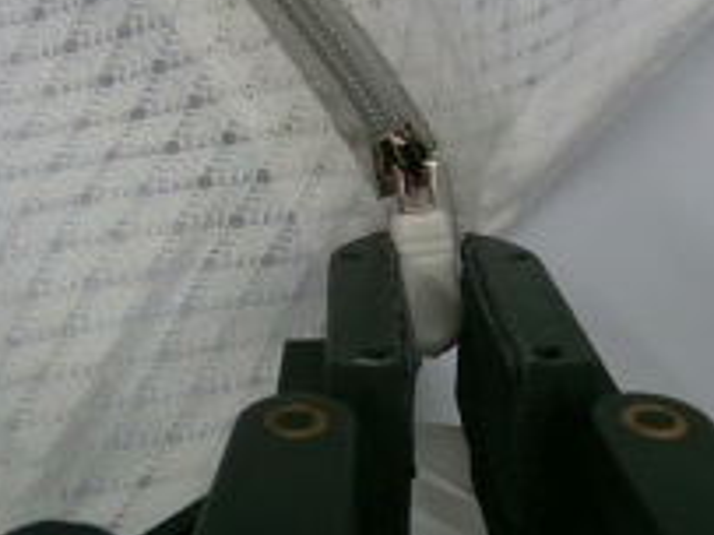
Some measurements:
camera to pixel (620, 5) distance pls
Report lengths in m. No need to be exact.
0.15 metres
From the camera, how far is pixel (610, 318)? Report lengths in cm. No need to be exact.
14 centimetres
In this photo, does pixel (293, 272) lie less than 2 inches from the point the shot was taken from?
no
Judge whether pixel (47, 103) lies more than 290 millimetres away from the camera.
no
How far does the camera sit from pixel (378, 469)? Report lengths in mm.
75 millimetres
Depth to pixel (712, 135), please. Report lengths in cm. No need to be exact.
15 centimetres
